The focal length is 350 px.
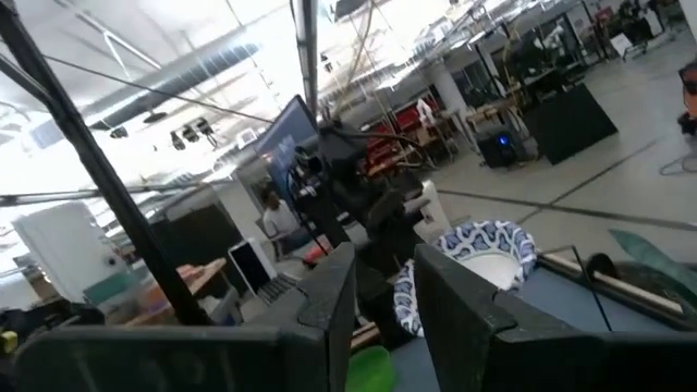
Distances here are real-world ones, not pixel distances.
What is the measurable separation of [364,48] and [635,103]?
433.2 cm

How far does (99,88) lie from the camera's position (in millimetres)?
4019

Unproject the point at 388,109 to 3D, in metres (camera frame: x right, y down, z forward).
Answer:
(0.623, -1.577, 6.109)

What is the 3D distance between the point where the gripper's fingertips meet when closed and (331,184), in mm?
446

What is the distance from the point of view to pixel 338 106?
5979mm

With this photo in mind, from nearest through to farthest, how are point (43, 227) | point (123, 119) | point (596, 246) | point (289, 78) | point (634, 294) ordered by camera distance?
point (634, 294) → point (596, 246) → point (43, 227) → point (123, 119) → point (289, 78)

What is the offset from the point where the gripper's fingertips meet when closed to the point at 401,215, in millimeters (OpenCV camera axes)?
(62, 2, 415)

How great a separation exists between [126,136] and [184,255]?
181.2 cm

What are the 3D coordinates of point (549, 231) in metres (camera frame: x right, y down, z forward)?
(1.946, 0.297, 3.484)

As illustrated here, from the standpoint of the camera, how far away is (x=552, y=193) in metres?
4.313

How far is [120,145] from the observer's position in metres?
4.811

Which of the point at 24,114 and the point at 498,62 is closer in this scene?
the point at 24,114

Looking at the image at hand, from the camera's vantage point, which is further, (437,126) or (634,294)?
(437,126)

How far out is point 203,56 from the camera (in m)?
4.333

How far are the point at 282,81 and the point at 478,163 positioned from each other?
3856 millimetres

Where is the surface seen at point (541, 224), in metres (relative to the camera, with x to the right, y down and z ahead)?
(1.981, 0.247, 3.692)

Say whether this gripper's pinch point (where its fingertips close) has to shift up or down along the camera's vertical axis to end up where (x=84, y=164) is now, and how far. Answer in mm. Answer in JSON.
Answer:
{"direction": "up", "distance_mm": 94}

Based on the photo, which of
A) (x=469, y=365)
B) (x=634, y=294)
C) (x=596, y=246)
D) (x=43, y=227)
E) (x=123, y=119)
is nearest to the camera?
(x=469, y=365)

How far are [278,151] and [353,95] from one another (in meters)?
4.628

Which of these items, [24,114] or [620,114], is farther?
[620,114]

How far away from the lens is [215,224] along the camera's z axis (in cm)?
507.0

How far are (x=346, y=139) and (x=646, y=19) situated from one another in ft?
25.639

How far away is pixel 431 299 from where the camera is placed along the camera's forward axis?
0.280ft

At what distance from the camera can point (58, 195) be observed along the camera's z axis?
4.162 metres

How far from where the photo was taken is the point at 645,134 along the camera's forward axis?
4.562 metres

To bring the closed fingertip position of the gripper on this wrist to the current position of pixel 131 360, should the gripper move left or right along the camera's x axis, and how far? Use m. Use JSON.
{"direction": "left", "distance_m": 0.033}

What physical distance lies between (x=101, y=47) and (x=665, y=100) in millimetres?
7287
